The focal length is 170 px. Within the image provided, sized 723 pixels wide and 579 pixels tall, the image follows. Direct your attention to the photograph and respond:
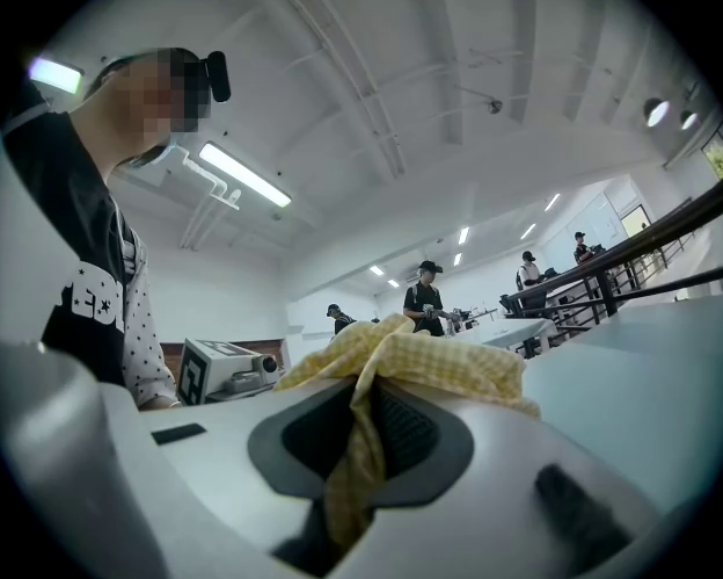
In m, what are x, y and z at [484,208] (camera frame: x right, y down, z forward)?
(1.818, -1.212, 2.133)

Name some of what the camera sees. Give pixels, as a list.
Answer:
- cloth [443, 360]

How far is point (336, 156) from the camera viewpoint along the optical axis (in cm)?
215.9

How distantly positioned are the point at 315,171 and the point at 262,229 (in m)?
1.391

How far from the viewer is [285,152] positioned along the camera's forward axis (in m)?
1.880

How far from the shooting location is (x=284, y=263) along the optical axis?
3.548 m

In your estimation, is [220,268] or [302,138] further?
[220,268]

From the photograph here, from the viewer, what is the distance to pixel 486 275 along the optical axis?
4.469m

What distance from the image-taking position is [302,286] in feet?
10.775

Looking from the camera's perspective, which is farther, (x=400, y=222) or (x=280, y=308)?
(x=280, y=308)

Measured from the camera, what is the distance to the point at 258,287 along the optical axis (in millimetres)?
2996

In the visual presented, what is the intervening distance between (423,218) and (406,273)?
10.025ft

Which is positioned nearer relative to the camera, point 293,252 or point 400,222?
point 400,222

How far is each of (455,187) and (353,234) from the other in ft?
6.025

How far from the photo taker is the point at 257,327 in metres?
2.748

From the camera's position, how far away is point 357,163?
92.76 inches

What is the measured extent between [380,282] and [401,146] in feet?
12.800

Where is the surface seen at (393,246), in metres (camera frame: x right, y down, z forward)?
(0.491, -0.665, 2.640)
